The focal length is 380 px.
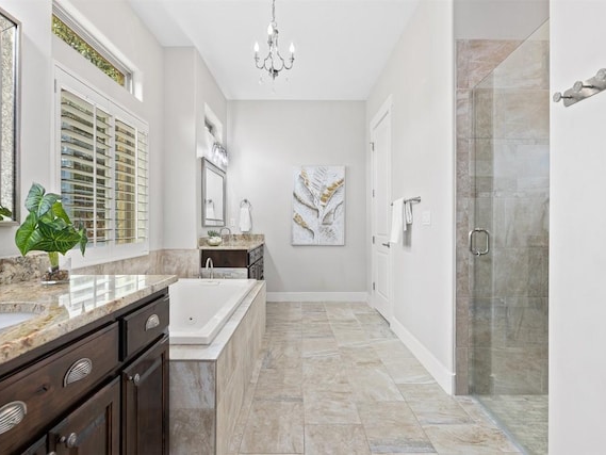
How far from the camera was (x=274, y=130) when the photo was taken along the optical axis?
5217 mm

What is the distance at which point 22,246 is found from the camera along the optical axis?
1.34 metres

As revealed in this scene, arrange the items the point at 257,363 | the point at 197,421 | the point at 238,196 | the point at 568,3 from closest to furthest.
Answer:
the point at 568,3
the point at 197,421
the point at 257,363
the point at 238,196

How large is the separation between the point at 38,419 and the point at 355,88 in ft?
15.5

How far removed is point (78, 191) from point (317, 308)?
321 centimetres

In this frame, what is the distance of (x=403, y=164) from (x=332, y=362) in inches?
72.1

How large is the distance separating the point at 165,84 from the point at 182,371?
2.95 metres

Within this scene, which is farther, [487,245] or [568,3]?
[487,245]

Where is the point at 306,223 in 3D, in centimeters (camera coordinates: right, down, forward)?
(4, -6, 521)

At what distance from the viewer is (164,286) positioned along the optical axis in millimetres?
1416

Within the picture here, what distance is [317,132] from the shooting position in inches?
206

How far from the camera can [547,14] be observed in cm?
238

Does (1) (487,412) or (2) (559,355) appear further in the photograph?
(1) (487,412)

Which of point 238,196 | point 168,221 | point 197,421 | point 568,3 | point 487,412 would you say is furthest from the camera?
point 238,196

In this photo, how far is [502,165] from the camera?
6.97 ft

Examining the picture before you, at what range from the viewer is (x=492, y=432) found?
1.96m

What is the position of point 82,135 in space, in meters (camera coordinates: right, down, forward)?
(-1.36, -0.56, 2.32)

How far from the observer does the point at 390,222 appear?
400cm

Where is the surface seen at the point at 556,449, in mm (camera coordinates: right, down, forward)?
(876, 766, 1311)

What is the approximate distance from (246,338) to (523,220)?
5.88 ft

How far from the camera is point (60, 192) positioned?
84.3 inches

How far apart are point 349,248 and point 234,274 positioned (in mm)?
1972

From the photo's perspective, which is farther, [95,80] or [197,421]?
[95,80]
